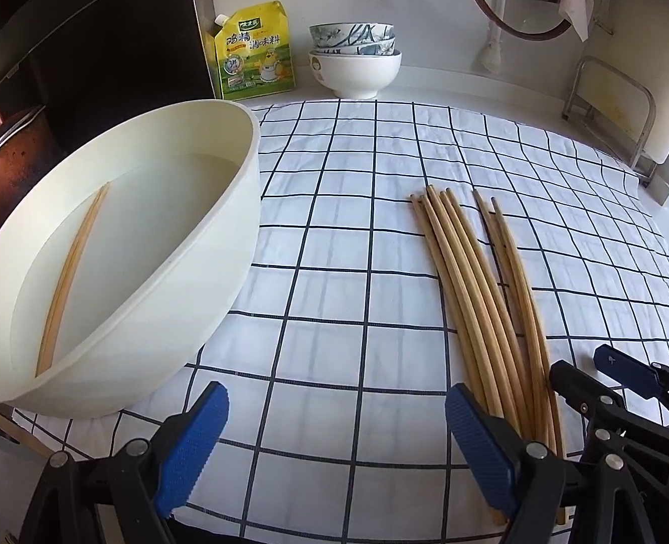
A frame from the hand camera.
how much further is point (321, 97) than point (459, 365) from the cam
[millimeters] 269 mm.
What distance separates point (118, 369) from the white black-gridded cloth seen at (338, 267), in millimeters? 145 mm.
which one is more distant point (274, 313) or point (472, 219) Point (472, 219).
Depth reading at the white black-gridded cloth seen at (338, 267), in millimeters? 203 mm.
